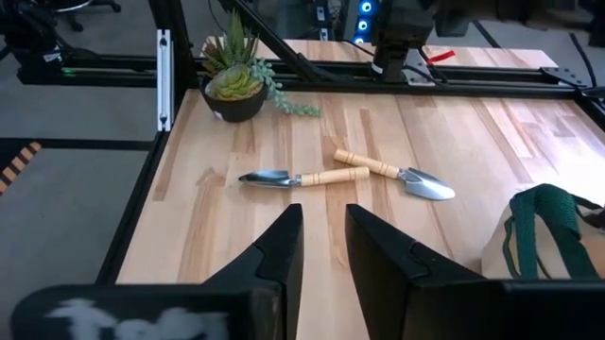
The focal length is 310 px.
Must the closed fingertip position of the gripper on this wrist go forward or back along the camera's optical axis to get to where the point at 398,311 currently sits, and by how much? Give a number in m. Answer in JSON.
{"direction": "back", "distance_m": 0.045}

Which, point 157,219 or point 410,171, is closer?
point 157,219

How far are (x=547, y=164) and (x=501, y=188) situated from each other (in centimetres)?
10.5

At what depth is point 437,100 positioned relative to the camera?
554 millimetres

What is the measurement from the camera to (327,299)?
322 mm

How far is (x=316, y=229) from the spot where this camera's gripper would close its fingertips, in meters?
0.272

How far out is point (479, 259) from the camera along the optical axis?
0.361m

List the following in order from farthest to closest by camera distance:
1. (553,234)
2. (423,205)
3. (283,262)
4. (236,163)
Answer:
(236,163) > (423,205) > (553,234) > (283,262)

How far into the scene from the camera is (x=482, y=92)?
563 millimetres

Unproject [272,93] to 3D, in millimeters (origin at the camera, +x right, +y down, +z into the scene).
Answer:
(-44, -116, 479)

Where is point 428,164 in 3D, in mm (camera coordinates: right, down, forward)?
(188, -4, 453)

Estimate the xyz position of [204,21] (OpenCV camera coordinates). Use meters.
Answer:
(-0.688, -1.050, 2.198)

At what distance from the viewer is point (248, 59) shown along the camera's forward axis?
455 mm

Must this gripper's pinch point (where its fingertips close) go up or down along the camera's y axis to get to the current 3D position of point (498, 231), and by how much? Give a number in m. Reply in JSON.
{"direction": "down", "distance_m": 0.043}

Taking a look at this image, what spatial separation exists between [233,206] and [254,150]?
0.099 meters

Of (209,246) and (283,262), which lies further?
(209,246)

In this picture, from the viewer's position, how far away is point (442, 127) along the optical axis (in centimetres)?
50.9

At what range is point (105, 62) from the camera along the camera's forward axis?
0.554m

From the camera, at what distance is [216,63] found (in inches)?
17.72

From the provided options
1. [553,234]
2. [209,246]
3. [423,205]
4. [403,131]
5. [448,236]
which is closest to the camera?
[553,234]

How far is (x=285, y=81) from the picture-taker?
21.22 inches

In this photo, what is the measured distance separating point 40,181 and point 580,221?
1803 millimetres

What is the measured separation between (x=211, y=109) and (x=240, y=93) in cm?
6.1

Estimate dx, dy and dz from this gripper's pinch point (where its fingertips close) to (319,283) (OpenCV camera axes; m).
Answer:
(0.010, 0.107, 0.223)

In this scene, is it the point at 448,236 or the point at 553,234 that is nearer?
the point at 553,234

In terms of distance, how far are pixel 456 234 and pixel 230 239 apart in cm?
27.5

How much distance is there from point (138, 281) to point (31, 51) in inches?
17.04
